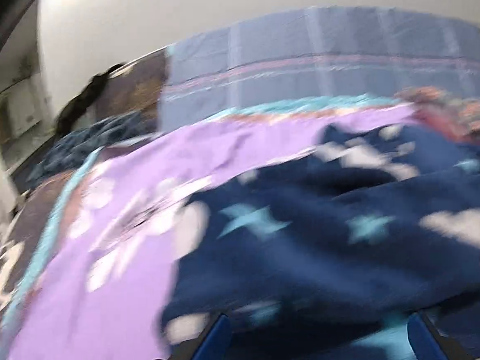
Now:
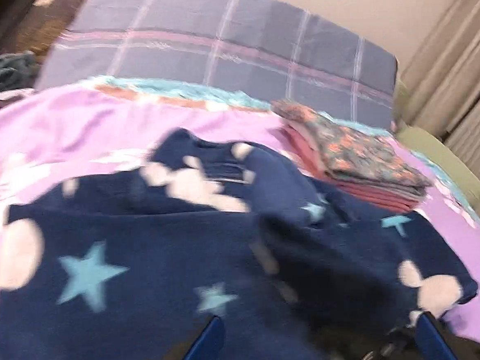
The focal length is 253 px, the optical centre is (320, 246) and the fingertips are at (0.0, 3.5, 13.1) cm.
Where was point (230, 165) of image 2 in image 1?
[385, 143]
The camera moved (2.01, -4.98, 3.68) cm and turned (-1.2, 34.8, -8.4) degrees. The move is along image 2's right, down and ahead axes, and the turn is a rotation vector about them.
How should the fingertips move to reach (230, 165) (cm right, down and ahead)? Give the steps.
In image 1: (385, 143)
Lens distortion: noticeable, but triangulation still works here
Without the rotation = (385, 143) rotated by (1.2, -34.8, 8.4) degrees = (242, 134)
Shift in y = 134 - 165 = -31 px
Pixels from centre = 134 - 246 = -112 px
Depth = (focal length * move down - pixels from centre * move ahead) / shift = (253 * (-4.98) - (-112) * 3.68) / (-31) = (-1259.94 - (-412.16)) / (-31) = -847.78 / (-31) = 27.3 cm
Right of the camera: about -10.7 cm
Down from the camera: about -9.6 cm
From the fingertips = (right, down, depth) - fingertips = (-10.7, -9.6, 27.3) - (0.0, 3.5, 13.1) = (-10.7, -13.1, 14.2) cm
Between the fingers? no
